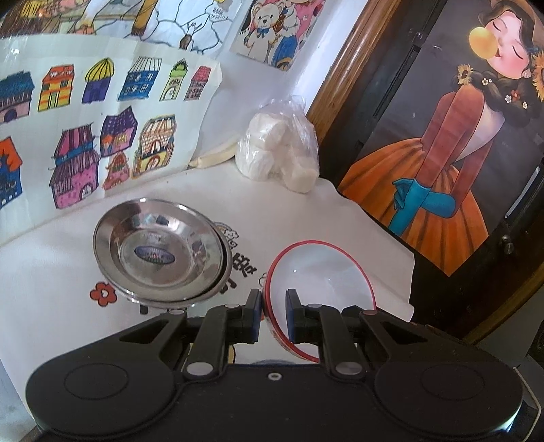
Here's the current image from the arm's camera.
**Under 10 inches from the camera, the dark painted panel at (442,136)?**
no

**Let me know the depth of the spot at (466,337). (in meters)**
Approximately 0.689 meters.

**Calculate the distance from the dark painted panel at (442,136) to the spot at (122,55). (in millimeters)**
Straight line: 896 millimeters.

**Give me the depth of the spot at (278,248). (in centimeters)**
About 41.0 centimeters.

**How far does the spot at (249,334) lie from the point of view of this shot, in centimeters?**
About 9.8 centimeters from the camera.

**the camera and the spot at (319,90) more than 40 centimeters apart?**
yes

